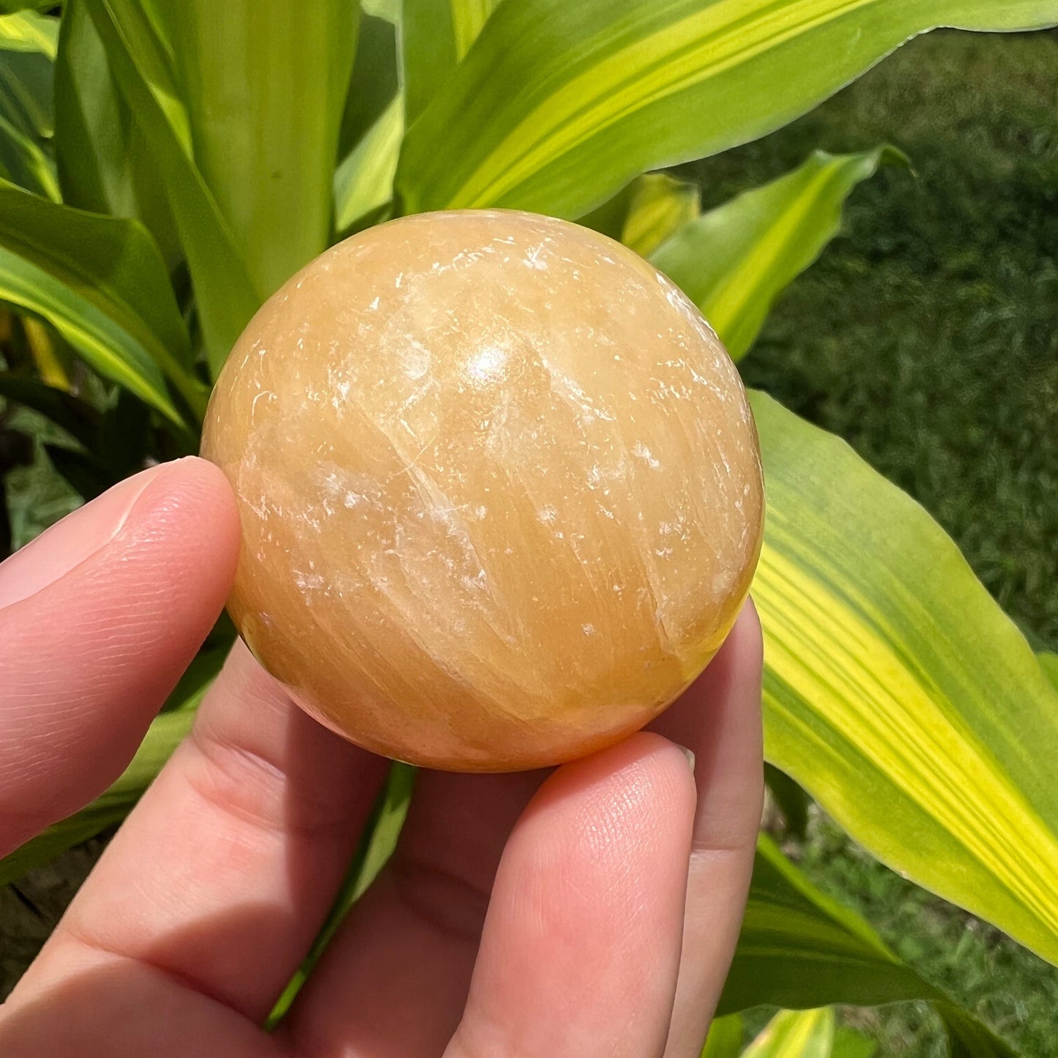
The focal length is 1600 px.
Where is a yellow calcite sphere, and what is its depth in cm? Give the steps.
Pixel: (485, 490)
Opposite edges: (389, 223), (583, 753)
Size in the image = sqrt((583 - 389)^2 + (753 - 223)^2) = 564 px
Actual size ≈ 4.8 cm
Depth = focal length * actual size / size in the image = 1600 * 4.8 / 564 = 13.6 cm
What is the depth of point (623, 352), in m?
0.14
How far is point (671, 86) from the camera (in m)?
0.18
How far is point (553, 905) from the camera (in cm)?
14.0
